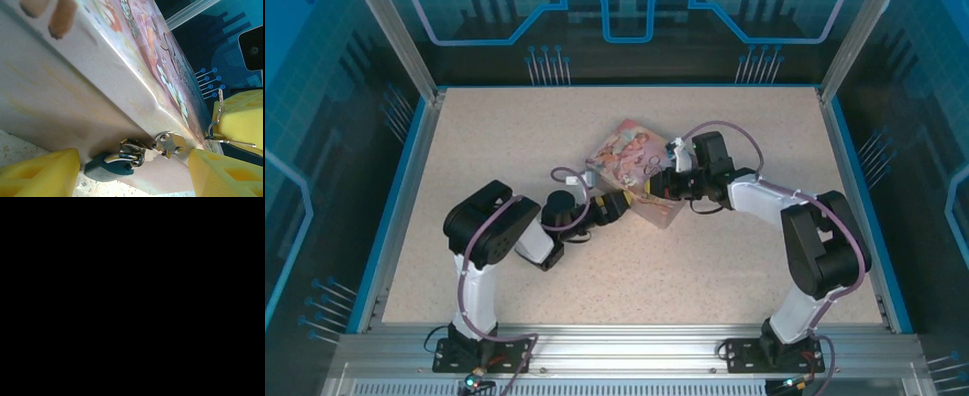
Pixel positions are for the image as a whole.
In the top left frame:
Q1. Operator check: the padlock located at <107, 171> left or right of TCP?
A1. left

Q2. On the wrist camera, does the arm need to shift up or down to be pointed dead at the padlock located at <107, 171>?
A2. down

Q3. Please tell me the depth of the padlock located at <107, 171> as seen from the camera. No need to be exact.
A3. roughly 10 cm

